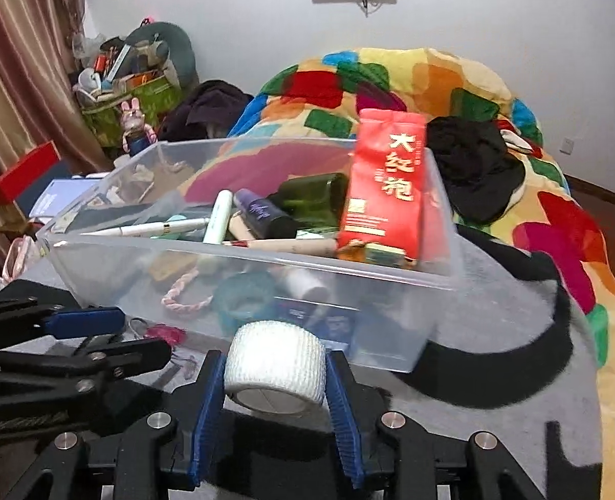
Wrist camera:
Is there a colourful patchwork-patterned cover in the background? Yes, a multicoloured patchwork-patterned cover is draped behind the clear bin.
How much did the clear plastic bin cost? Can't tell from the photo.
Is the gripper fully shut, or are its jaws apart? Its jaws are apart.
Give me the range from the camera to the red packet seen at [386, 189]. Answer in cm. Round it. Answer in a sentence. The distance between the lens and the red packet seen at [386, 189] is 22 centimetres.
